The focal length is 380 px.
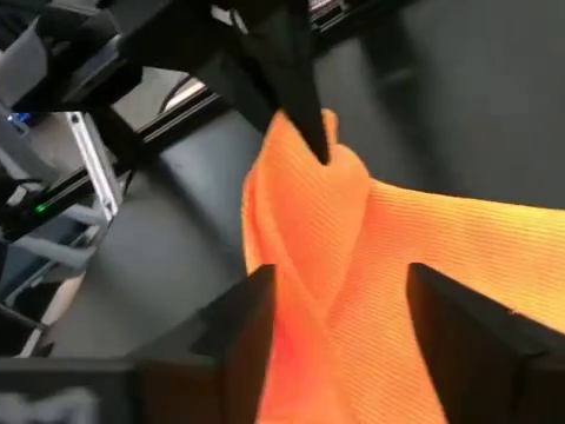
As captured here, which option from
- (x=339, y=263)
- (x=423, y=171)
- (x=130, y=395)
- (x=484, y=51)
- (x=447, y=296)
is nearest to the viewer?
(x=130, y=395)

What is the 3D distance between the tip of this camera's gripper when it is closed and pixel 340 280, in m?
0.071

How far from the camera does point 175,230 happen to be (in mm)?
342

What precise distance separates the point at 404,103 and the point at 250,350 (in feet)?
0.831

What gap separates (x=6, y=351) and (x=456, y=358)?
8.621 ft

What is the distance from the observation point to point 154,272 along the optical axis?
0.316 m

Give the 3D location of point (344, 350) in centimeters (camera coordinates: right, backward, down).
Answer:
(2.8, -17.0, 6.2)

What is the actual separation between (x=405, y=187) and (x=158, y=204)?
267mm

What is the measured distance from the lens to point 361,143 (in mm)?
280

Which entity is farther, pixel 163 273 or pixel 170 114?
pixel 170 114

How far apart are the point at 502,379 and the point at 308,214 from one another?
100mm

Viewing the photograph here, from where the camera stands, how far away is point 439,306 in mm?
83

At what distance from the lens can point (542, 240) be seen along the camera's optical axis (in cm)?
14.8

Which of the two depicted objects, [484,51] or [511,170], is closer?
[511,170]

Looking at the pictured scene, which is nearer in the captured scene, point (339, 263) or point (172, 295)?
point (339, 263)

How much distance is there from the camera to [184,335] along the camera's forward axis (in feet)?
0.217

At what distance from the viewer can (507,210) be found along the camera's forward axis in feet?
0.527

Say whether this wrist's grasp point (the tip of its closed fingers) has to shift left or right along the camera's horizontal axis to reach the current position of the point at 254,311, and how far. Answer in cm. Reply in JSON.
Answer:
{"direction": "left", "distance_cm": 2.2}

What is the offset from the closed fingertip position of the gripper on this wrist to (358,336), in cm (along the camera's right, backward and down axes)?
(1.8, -6.3, 3.7)

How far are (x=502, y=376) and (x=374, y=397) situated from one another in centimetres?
10.3

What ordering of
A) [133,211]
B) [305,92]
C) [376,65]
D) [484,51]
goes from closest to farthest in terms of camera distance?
[305,92]
[484,51]
[376,65]
[133,211]

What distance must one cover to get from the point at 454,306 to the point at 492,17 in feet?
1.010

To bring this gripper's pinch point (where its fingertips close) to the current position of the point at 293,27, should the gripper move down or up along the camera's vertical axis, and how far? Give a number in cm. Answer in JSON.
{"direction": "up", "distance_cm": 8.4}

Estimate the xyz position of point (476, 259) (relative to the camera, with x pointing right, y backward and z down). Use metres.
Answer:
(0.086, -0.164, 0.021)

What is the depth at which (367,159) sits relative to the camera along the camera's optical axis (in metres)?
0.263

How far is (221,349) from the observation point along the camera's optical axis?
0.062m

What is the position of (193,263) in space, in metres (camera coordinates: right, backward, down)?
(-0.067, -0.295, 0.039)
